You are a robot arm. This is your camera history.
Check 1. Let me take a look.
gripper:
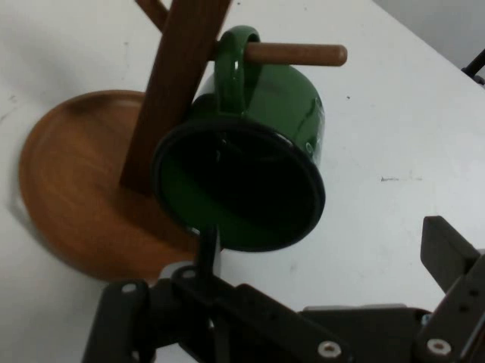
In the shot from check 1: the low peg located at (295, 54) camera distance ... 0.20m
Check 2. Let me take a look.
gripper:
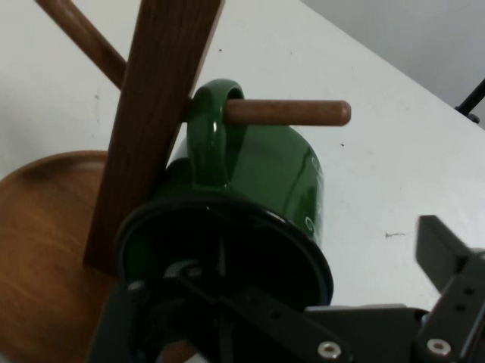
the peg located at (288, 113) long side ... 0.04m
